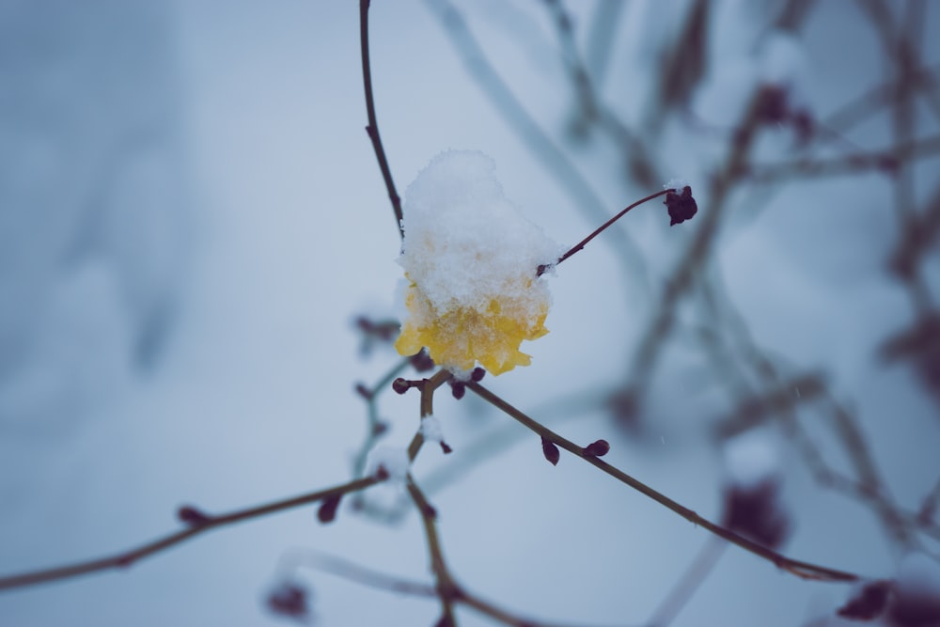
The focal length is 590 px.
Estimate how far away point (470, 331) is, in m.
0.131
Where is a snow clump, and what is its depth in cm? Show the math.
Position in the image: (470, 269)
Opposite edges: (455, 150), (491, 372)
Apparent size = √((491 - 455)² + (372 - 150)²) = 225 px
True size ≈ 4.9 cm
Distance from the camera = focal length × true size / apparent size = 590 × 4.9 / 225 = 12.8 cm
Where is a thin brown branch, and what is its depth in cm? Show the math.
Position in the image: (667, 501)
Opposite edges: (467, 385), (856, 580)
Apparent size = √((856 - 467)² + (580 - 385)²) = 435 px
True size ≈ 10.1 cm
Distance from the camera = focal length × true size / apparent size = 590 × 10.1 / 435 = 13.7 cm
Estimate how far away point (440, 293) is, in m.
0.126
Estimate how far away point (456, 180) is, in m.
0.134
